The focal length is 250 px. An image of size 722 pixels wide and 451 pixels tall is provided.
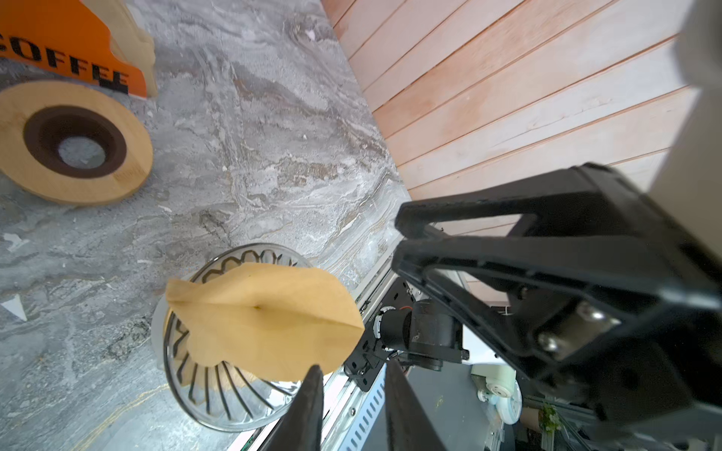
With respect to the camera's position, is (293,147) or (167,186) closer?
(167,186)

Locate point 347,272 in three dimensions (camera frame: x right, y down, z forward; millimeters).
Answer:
(-10, 64, 429)

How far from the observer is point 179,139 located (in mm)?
291

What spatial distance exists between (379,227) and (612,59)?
419 mm

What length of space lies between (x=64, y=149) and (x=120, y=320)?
0.154m

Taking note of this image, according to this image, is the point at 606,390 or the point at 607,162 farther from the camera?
the point at 607,162

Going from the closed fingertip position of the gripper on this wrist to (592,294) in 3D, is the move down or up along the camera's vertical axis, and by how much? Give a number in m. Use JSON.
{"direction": "up", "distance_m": 0.031}

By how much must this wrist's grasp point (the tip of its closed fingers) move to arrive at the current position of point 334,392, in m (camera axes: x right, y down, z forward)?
(-0.028, 0.172, 0.284)

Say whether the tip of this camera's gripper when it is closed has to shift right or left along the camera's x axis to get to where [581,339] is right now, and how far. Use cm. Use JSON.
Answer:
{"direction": "right", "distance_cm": 8.5}

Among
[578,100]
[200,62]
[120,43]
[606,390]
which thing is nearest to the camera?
[606,390]

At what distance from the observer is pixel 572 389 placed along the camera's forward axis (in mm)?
99

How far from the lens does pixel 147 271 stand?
25.4 centimetres

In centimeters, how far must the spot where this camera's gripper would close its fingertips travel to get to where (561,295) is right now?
8.7

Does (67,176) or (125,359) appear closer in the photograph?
(67,176)

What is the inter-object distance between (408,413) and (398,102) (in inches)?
23.54

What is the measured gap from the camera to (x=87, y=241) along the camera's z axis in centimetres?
22.9

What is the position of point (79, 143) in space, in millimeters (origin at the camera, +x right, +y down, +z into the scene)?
(-255, -78, 235)

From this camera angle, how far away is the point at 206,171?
0.305 meters

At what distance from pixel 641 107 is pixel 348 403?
0.605 metres

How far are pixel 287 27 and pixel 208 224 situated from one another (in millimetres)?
341

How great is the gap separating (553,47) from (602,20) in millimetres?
55

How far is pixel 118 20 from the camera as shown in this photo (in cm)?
22.3

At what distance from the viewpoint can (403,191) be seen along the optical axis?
1.890 ft

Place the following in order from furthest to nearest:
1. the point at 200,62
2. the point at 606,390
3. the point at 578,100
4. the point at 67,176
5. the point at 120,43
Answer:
the point at 578,100 → the point at 200,62 → the point at 120,43 → the point at 67,176 → the point at 606,390

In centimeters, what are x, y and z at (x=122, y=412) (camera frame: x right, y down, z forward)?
(-20.9, 15.1, 22.7)

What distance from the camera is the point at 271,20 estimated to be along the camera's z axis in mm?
403

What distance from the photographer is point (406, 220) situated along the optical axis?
4.78 inches
